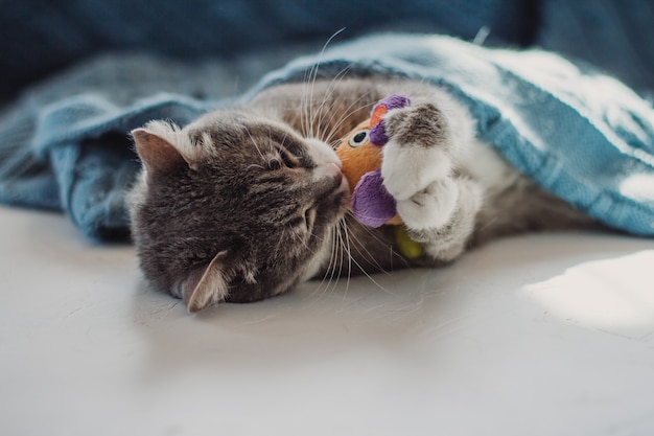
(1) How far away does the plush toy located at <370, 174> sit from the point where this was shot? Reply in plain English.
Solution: 43 centimetres, roughly.
